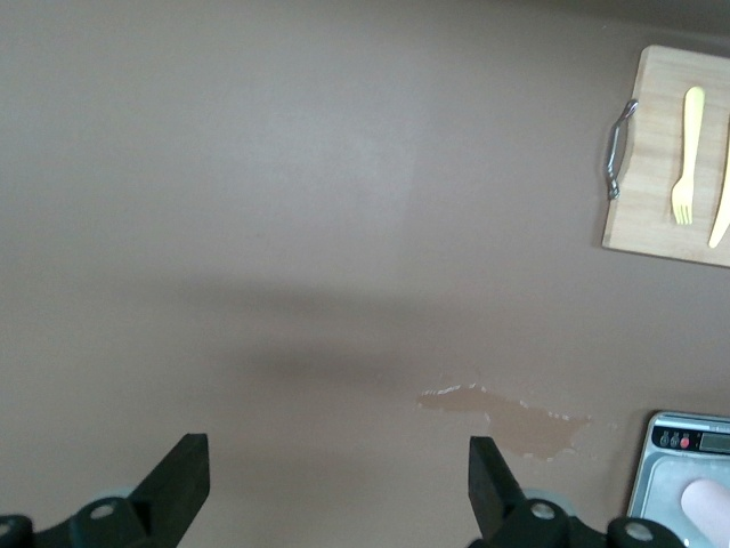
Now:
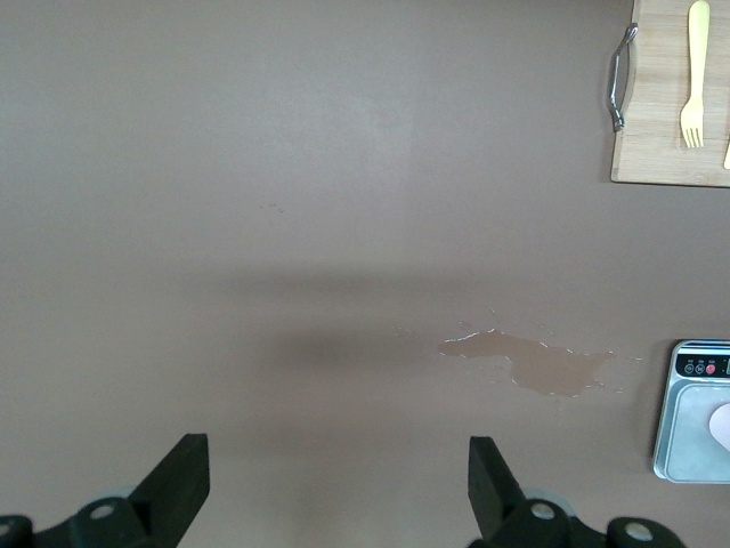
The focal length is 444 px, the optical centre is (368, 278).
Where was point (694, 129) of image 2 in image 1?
[683, 206]
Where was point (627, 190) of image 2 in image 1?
[617, 257]
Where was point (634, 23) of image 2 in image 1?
[635, 99]
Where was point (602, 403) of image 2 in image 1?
[577, 469]
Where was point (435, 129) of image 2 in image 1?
[435, 177]
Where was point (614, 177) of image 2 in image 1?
[605, 243]
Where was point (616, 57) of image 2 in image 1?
[616, 129]
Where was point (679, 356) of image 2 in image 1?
[655, 427]
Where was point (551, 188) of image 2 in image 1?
[544, 248]
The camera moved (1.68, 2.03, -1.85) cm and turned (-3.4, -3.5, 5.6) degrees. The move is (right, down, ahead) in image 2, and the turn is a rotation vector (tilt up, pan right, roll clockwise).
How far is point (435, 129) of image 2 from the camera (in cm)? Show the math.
Same point in image 1: (435, 177)
Lens distortion: small
Without the rotation = (435, 177) rotated by (3.4, 3.5, -5.6) degrees = (452, 140)
Parallax in x = 452 - 435 = 17 px
Pixels from centre = 452 - 368 = 84 px
Depth = (focal length * move right - pixels from centre * move ahead) / parallax = (444 * 1.68 - 84 * (-1.85)) / 17 = (745.92 - (-155.4)) / 17 = 901.32 / 17 = 53.0 cm
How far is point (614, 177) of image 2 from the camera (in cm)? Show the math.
Same point in image 1: (605, 243)
Lens distortion: small
Without the rotation = (605, 243) rotated by (3.4, 3.5, -5.6) degrees = (637, 189)
Parallax in x = 637 - 614 = 23 px
Pixels from centre = 637 - 368 = 269 px
Depth = (focal length * move right - pixels from centre * move ahead) / parallax = (444 * 1.68 - 269 * (-1.85)) / 23 = (745.92 - (-497.65)) / 23 = 1243.57 / 23 = 54.1 cm
